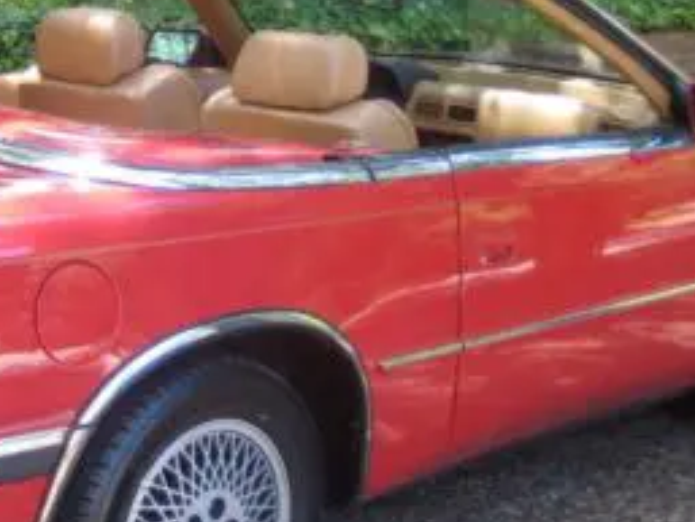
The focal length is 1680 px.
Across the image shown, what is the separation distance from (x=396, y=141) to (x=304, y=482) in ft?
3.07

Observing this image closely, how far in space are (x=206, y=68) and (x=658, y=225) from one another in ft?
4.87

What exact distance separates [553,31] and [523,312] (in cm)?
102

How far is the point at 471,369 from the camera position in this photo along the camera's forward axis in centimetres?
406

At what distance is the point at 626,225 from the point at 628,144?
0.23 metres

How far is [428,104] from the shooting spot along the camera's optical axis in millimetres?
5056

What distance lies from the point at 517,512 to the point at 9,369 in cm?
215

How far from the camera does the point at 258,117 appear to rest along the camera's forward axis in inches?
168

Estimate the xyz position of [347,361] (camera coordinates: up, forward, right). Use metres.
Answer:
(-0.22, 3.73, 0.00)

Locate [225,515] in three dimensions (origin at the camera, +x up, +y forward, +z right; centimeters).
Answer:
(-54, 357, -26)

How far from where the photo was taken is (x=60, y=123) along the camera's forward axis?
3.98m

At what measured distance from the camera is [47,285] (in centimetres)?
310

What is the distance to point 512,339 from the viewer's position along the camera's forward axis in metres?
4.16

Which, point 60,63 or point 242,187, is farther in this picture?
point 60,63

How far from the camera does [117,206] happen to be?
3.25 meters

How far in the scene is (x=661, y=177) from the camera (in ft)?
15.2

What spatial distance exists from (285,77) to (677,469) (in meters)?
1.91

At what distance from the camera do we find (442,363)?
3971mm

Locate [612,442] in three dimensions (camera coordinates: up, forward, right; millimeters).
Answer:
(-570, 5488, 832)
